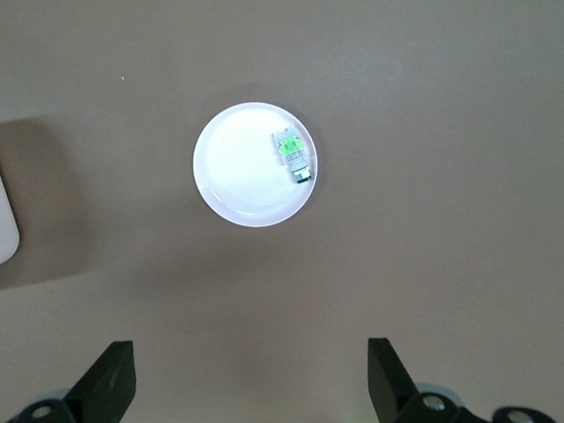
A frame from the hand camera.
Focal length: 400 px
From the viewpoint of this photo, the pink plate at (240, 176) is sixty centimetres away.
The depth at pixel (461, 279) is sixty-three centimetres.
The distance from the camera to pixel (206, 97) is fifty-eight centimetres.
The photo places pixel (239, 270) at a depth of sixty-four centimetres.
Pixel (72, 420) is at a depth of ten centimetres.
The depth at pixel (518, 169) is fifty-nine centimetres.
